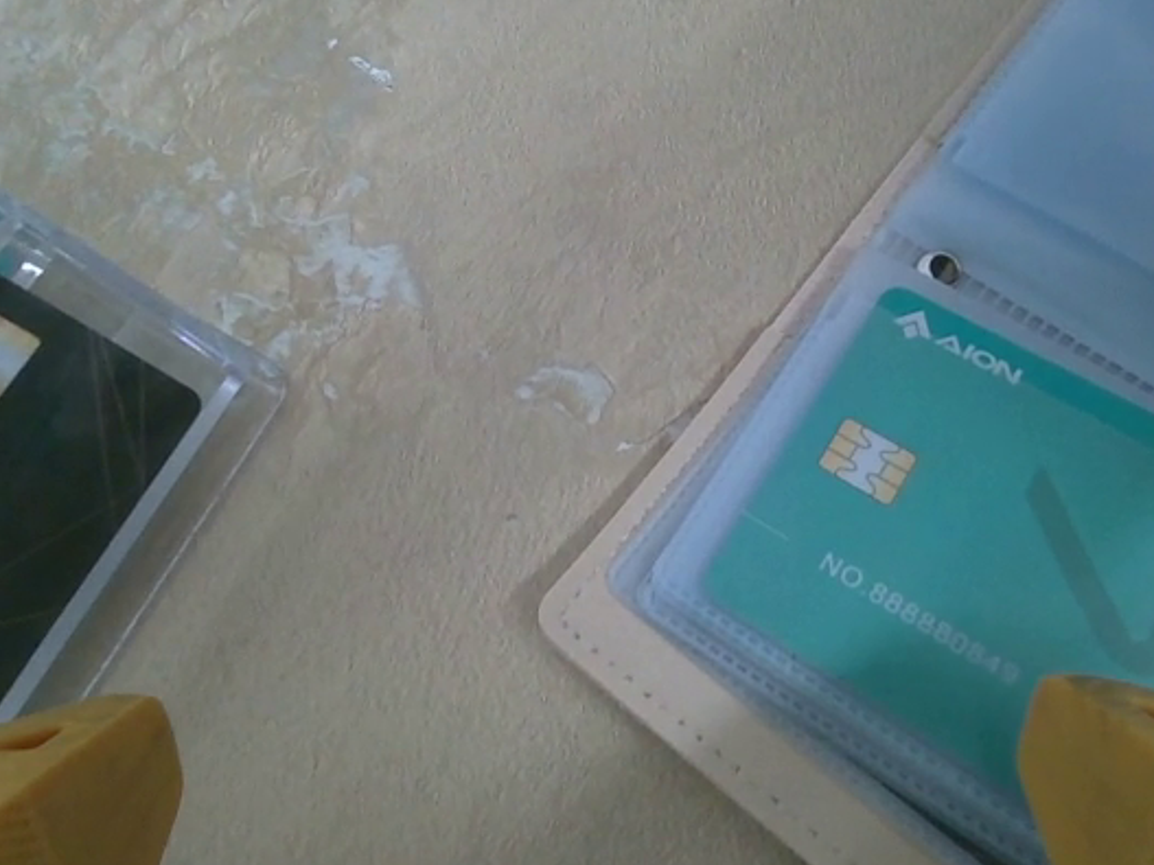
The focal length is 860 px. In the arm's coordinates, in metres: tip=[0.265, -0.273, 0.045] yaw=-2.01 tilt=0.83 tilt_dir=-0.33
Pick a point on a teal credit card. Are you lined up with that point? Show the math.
Teal credit card: at (986, 548)
Where the gripper would land if lowered vertically: (613, 726)
Error right in the picture ≈ 0.051 m
Error up in the picture ≈ 0.022 m
Picture right, in the arm's axes = (cos(yaw), sin(yaw)) = (cos(-2.01), sin(-2.01)) = (-0.425, -0.905)
Picture up, in the arm's axes = (-sin(yaw), cos(yaw)) = (0.905, -0.425)
Move = error right · picture right + error up · picture up = 0.051 · (-0.425, -0.905) + 0.022 · (0.905, -0.425) = (-0.002, -0.056) m
Target = tip + move = (0.265, -0.273) + (-0.002, -0.056) = (0.263, -0.329) m
Distance to move = √((-0.002)² + (-0.056)²) = 0.056 m
Lined up (within 0.02 m)? 0.056 ≥ 0.02, so no
